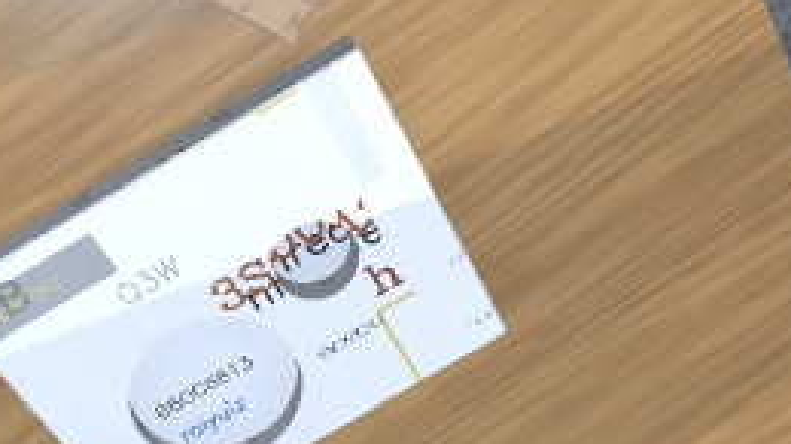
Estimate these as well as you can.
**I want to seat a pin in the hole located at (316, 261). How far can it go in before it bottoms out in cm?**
0.7 cm

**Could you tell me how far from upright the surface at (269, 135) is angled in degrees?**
90°

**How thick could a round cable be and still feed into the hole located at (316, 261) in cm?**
1.6 cm

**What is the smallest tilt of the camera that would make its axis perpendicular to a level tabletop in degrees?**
29°

